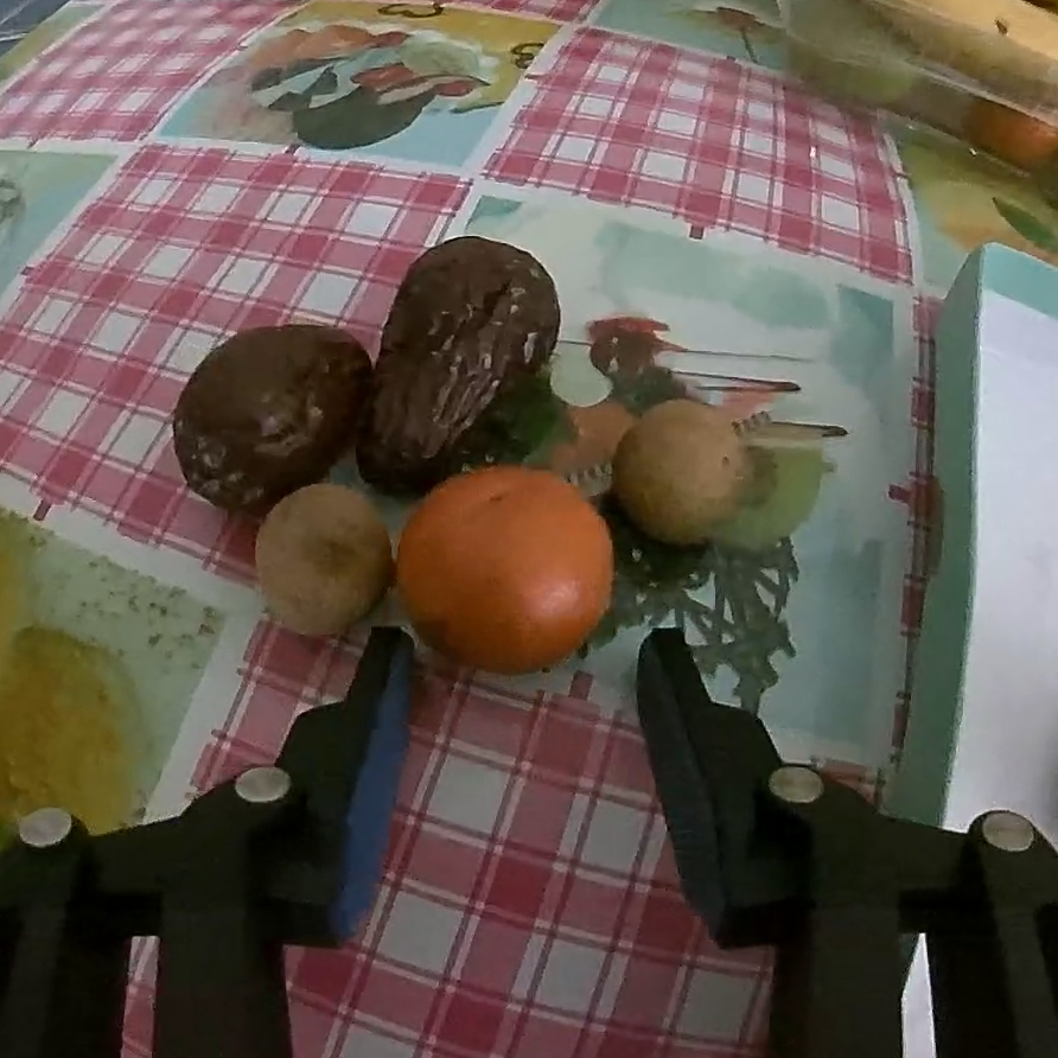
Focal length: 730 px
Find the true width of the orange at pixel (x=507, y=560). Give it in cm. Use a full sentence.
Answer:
The width across the orange at pixel (x=507, y=560) works out to 3.4cm.
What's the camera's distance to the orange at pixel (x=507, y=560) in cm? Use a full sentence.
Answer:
Relative to the camera, the orange at pixel (x=507, y=560) sits at a depth of 10.7cm.
